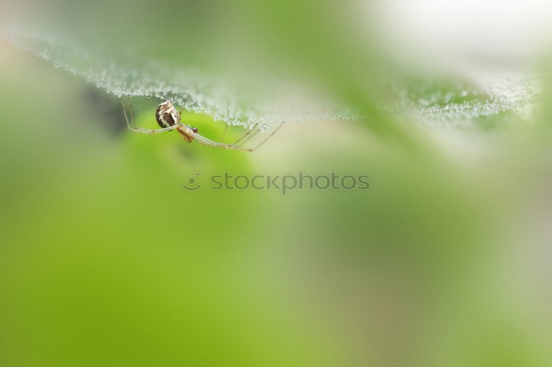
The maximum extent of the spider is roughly 1.7 cm.
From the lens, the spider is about 5.3 cm away.
